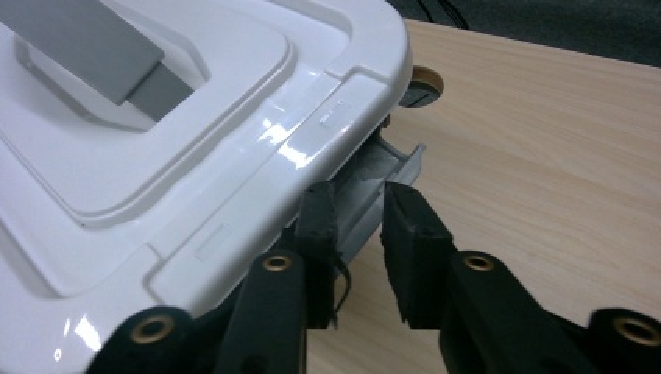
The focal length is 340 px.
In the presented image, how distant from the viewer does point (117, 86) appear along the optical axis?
167 mm

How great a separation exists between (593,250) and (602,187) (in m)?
0.046

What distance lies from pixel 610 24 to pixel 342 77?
4.924 ft

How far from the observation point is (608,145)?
232 millimetres

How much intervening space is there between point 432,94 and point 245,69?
17.7cm

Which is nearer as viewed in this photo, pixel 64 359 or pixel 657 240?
pixel 64 359

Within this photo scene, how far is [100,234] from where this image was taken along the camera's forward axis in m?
0.133

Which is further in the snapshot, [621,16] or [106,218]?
[621,16]

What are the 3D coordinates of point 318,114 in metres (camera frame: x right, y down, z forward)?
(-0.004, -0.026, 0.120)

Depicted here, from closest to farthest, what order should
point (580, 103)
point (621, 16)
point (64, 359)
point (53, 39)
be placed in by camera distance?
point (64, 359) → point (53, 39) → point (580, 103) → point (621, 16)

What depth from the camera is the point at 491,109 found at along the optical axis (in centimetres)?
26.3

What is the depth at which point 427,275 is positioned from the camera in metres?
0.076

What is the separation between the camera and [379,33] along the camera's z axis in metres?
0.146

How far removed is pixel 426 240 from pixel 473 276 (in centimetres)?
1.2

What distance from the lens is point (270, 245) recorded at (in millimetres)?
97

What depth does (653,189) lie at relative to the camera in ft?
0.697

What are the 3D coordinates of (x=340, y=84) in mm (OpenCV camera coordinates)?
(4, -39, 131)
